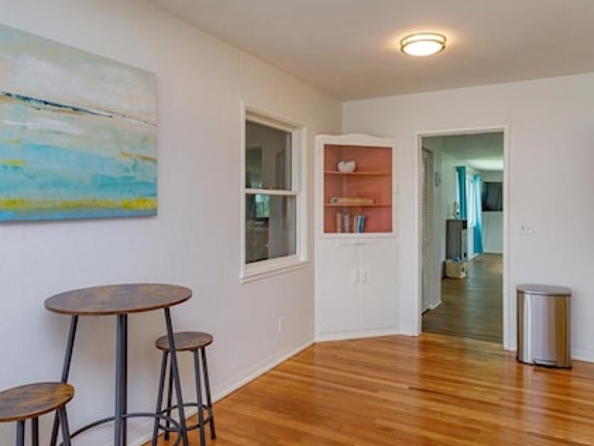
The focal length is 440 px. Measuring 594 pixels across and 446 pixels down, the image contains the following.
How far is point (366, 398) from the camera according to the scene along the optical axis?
3.10 metres

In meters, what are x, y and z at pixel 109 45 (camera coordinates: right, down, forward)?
(-1.00, -0.94, 2.39)

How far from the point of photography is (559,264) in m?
3.91

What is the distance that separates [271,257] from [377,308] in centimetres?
138

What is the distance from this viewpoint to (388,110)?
471 centimetres

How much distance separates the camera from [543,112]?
156 inches

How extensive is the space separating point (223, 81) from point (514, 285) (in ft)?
10.5

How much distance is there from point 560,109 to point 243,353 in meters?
3.53

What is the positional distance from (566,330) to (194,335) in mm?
3092

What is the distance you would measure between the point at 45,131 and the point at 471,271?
903 centimetres

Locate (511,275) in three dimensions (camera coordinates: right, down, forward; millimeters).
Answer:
(2058, 508, 4098)

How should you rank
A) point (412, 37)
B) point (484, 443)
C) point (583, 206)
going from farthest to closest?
point (583, 206), point (412, 37), point (484, 443)

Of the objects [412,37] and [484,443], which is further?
[412,37]

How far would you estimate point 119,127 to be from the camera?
239cm

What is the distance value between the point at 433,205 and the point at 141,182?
4713 millimetres

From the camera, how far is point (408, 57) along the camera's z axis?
347cm

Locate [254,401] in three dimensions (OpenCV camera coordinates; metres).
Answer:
(-0.29, 1.26, 3.10)

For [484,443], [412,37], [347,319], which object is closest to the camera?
[484,443]

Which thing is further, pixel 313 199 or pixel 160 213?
pixel 313 199

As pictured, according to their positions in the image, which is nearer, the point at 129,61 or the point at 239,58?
the point at 129,61

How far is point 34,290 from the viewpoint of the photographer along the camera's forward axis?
2050 millimetres

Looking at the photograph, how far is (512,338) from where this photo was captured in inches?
160

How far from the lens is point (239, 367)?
3.40 metres
